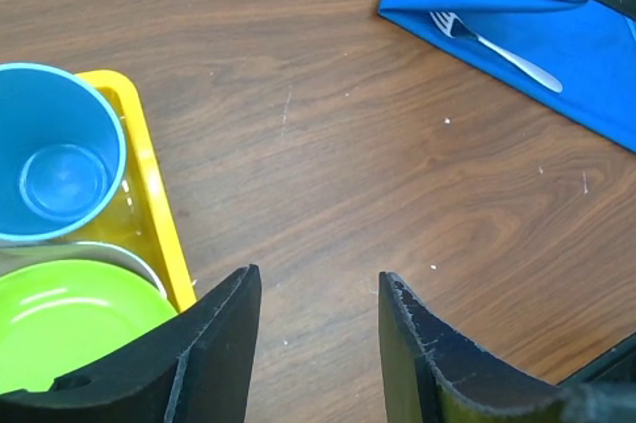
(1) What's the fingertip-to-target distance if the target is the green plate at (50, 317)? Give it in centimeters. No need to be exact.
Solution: 23 centimeters
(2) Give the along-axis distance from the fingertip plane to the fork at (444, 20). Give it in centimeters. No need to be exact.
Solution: 38 centimeters
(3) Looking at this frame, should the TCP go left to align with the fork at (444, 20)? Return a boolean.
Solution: false
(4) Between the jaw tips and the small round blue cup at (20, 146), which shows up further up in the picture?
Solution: the small round blue cup at (20, 146)
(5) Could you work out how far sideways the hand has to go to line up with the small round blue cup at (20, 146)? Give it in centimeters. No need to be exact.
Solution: left: 20 centimeters
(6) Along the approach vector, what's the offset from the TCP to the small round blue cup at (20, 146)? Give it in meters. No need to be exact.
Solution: 0.17 meters
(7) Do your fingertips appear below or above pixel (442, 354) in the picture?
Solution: above
